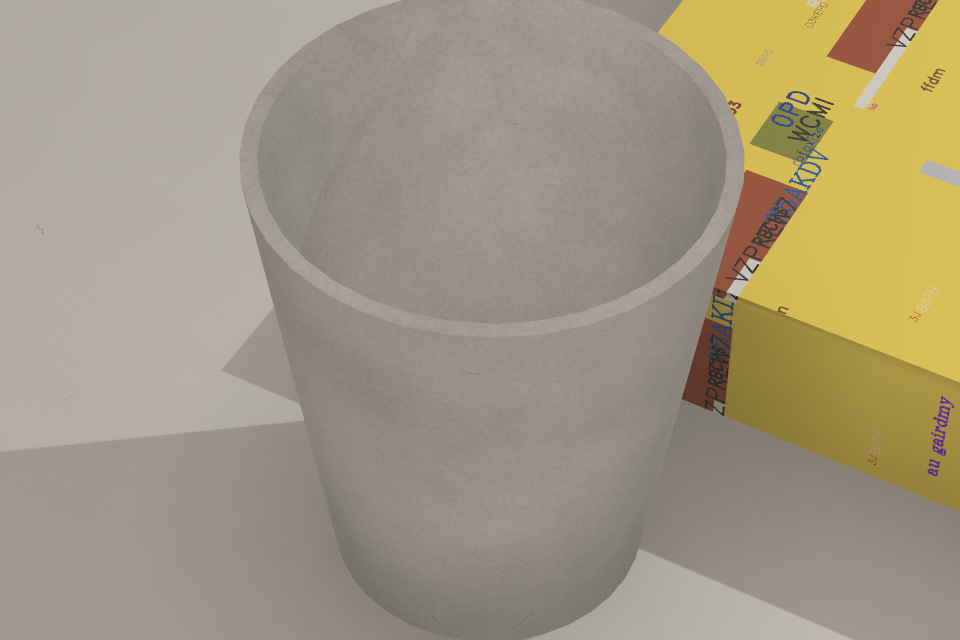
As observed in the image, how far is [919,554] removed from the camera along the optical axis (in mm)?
533

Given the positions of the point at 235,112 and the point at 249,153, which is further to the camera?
the point at 235,112

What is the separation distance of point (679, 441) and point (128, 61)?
0.16 metres

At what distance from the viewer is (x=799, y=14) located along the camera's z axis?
0.59 m

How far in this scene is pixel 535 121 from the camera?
0.51 m

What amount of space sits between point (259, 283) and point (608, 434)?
0.427 feet

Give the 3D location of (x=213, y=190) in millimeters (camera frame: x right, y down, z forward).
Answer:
(-57, -28, 600)

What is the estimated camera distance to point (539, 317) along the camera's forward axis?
0.54 metres

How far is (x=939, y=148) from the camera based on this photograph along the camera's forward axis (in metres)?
0.56

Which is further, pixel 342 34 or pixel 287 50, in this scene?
pixel 287 50

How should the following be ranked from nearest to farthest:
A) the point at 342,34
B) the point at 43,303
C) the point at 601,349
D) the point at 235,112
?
the point at 601,349 < the point at 342,34 < the point at 43,303 < the point at 235,112

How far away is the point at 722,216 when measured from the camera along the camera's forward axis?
0.46 m

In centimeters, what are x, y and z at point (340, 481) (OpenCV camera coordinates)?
(-2.5, 2.8, 49.7)

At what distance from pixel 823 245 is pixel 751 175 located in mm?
23

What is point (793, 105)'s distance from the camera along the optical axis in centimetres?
56.9

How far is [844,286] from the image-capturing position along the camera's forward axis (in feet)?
1.75

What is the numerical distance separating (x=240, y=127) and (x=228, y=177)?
0.62 inches
